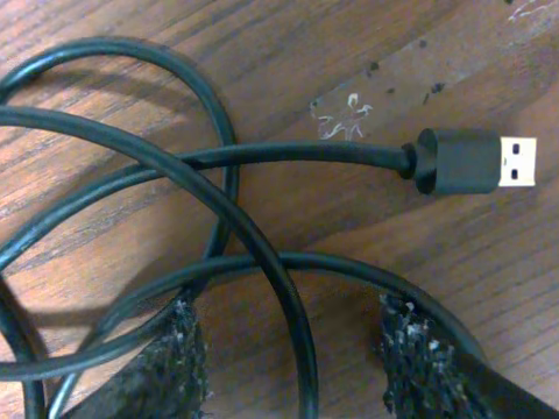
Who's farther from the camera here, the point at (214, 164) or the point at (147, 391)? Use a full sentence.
From the camera's viewpoint, the farther of the point at (214, 164) and the point at (147, 391) is the point at (214, 164).

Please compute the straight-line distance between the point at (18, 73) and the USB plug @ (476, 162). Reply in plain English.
Straight-line distance, the point at (18, 73) to the USB plug @ (476, 162): 12.7 centimeters.

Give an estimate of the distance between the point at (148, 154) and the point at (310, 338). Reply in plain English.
Straight-line distance, the point at (148, 154) to the point at (310, 338): 6.2 centimeters.

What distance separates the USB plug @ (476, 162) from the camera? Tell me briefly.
The USB plug @ (476, 162) sits 8.9 centimeters from the camera.

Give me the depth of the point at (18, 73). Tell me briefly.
The scene depth at the point at (18, 73) is 10.9 centimeters.

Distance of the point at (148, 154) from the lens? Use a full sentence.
In camera coordinates, the point at (148, 154) has a depth of 9.6 centimeters.

